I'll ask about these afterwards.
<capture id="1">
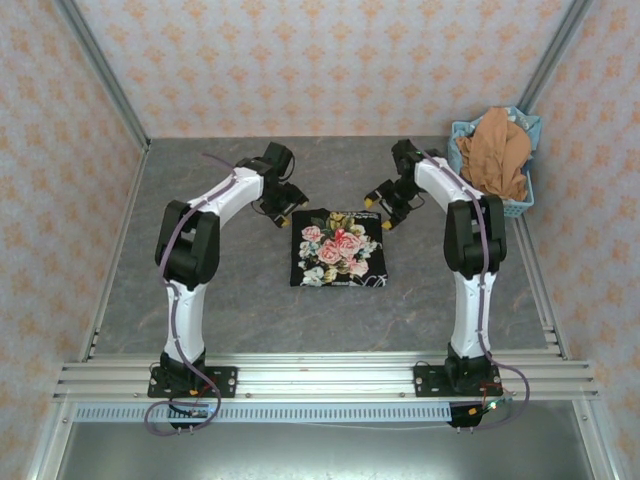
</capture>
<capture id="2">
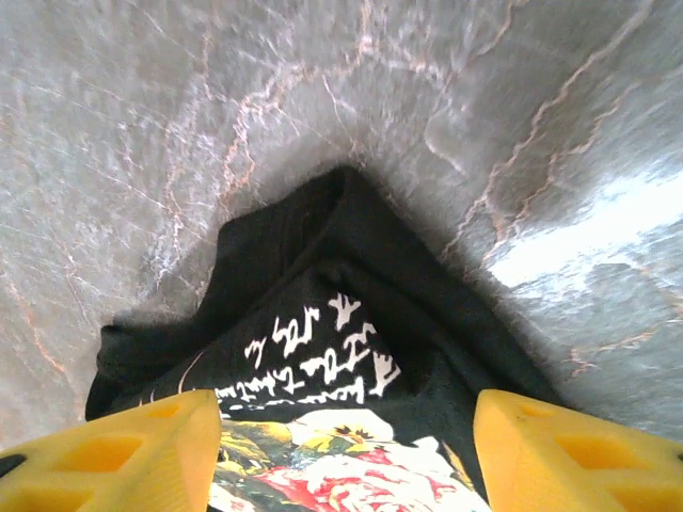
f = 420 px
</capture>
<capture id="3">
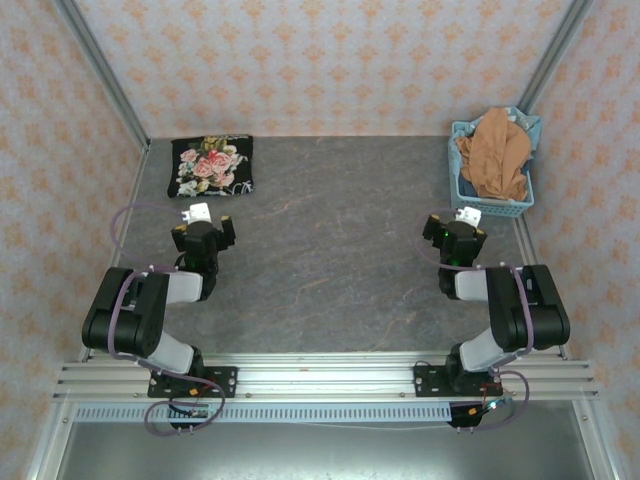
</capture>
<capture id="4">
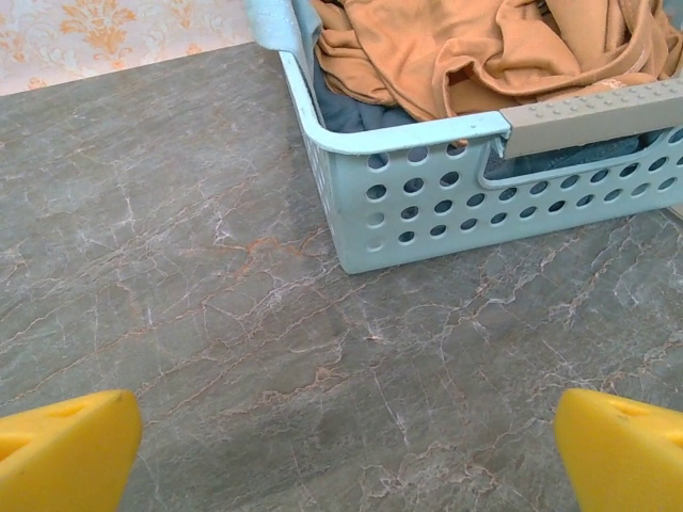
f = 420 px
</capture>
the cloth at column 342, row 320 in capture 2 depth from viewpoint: 9.6 cm.
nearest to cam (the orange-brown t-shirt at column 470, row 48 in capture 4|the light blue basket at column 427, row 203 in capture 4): The light blue basket.
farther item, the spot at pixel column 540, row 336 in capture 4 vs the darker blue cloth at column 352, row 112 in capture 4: The darker blue cloth at column 352, row 112 in capture 4.
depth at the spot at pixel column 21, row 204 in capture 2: 16.2 cm.
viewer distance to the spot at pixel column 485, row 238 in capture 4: 20.0 cm.
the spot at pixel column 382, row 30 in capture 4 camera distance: 22.4 cm.
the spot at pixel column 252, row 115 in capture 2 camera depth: 10.4 cm.
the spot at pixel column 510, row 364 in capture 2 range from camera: 11.5 cm.
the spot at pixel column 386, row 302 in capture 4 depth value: 19.4 cm.
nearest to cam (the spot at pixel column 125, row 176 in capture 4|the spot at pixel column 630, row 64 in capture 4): The spot at pixel column 630, row 64 in capture 4.
